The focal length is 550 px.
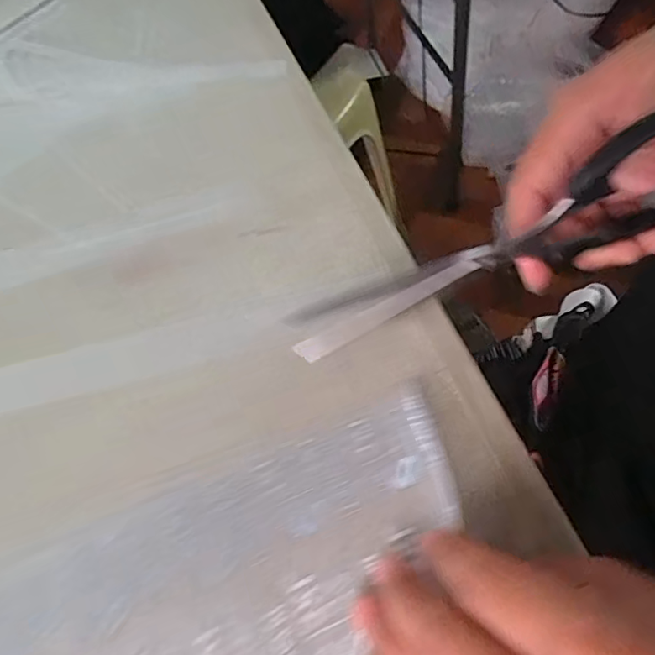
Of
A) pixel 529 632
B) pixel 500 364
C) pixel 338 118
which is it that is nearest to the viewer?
pixel 529 632

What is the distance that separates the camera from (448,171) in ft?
4.161

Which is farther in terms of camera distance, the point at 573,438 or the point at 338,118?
the point at 338,118

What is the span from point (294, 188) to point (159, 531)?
0.205 metres

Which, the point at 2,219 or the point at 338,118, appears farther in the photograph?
the point at 338,118

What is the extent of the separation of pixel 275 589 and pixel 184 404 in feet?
0.341

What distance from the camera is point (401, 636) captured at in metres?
0.188

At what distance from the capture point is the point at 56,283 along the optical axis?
346 mm

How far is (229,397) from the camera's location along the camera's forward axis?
11.46 inches

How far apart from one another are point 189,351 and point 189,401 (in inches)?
1.12

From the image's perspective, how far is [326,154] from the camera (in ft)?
1.175

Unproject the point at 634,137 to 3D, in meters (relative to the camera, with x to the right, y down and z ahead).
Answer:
(0.111, -0.069, 0.182)

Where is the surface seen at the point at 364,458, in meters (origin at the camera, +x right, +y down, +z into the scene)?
(0.019, 0.062, 0.257)

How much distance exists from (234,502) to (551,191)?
201mm

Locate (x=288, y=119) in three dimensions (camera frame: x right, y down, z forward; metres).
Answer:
(-0.022, -0.137, 0.377)

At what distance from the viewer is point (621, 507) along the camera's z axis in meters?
0.346

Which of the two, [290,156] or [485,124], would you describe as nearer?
[290,156]

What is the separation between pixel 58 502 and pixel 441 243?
3.336 ft

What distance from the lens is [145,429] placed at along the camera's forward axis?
29.1 centimetres

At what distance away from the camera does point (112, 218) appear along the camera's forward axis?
0.365 meters

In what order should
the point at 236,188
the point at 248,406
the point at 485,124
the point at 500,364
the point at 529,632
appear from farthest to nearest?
the point at 485,124
the point at 500,364
the point at 236,188
the point at 248,406
the point at 529,632

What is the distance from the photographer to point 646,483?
13.57 inches

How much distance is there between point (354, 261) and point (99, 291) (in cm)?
14.5
